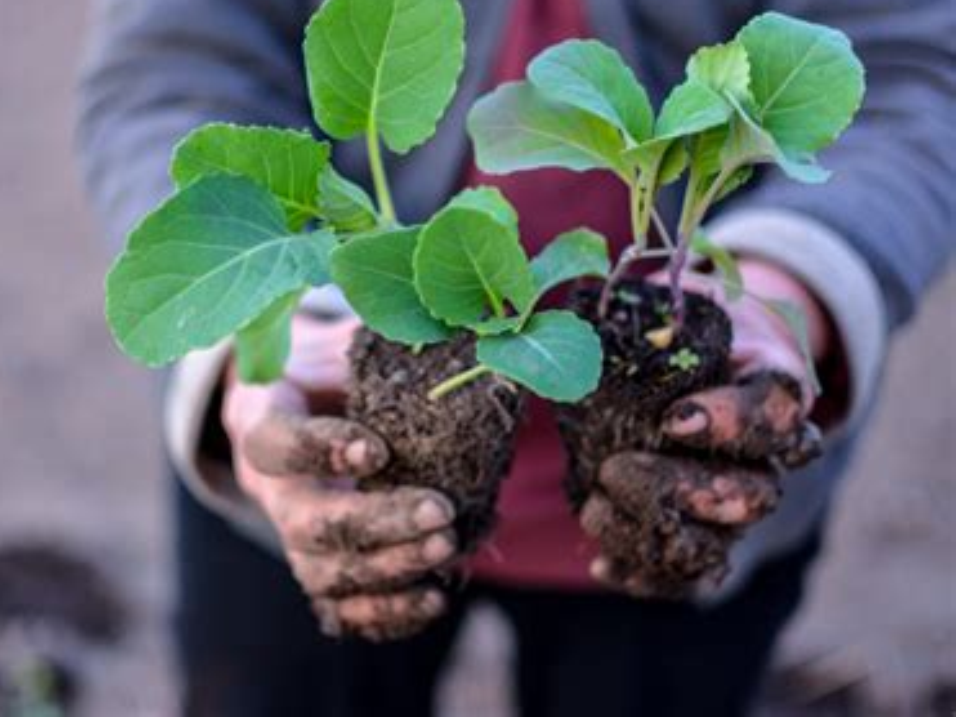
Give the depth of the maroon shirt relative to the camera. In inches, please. 35.9 inches
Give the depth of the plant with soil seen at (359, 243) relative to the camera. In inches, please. 27.7 inches
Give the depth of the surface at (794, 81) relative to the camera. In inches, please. 27.6 inches
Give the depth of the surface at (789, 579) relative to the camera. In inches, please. 39.8 inches
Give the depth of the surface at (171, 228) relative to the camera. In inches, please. 27.3 inches
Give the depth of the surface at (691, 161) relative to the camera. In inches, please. 28.6 inches
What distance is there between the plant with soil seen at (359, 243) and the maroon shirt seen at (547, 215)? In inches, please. 8.8 inches
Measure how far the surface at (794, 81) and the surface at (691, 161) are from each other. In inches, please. 1.7 inches
